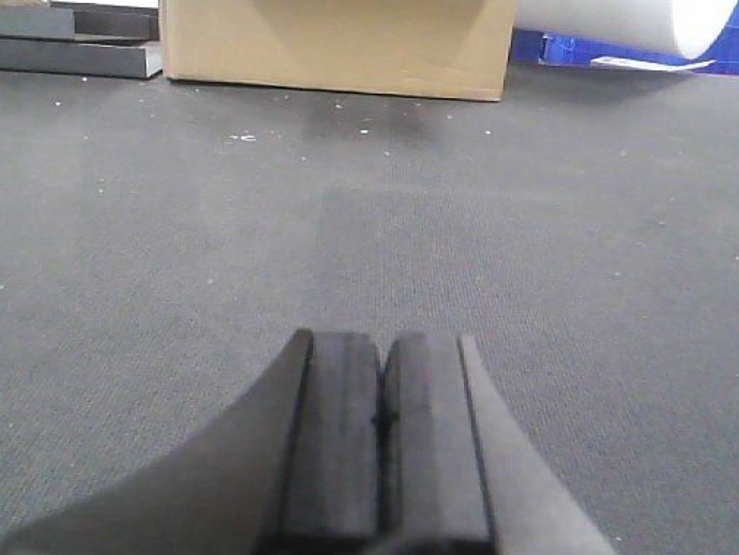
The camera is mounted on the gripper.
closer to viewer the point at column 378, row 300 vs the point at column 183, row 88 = the point at column 378, row 300
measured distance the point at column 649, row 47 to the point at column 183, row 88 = 709 mm
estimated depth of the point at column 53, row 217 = 505 mm
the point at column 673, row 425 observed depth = 347 mm
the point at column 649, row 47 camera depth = 1105 mm
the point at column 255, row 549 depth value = 62 mm
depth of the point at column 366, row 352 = 110 mm
